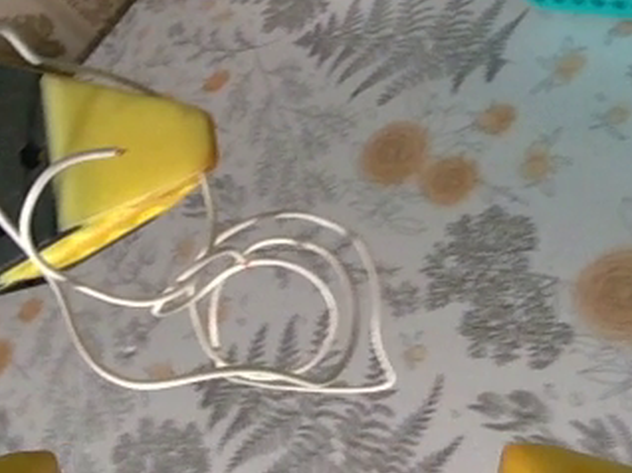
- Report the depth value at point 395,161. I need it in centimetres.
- The distance between the lens and point 395,161 is 41.3 centimetres.
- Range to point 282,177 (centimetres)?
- Looking through the camera, point 282,177 is about 45.4 centimetres away.
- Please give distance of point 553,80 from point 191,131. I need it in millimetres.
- The distance of point 553,80 from point 191,131 is about 257 millimetres.
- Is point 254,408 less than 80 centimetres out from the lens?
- yes
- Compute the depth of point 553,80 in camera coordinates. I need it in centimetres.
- Point 553,80 is at a depth of 38.4 centimetres.
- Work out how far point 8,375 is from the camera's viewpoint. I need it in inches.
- Looking through the camera, point 8,375 is about 19.6 inches away.
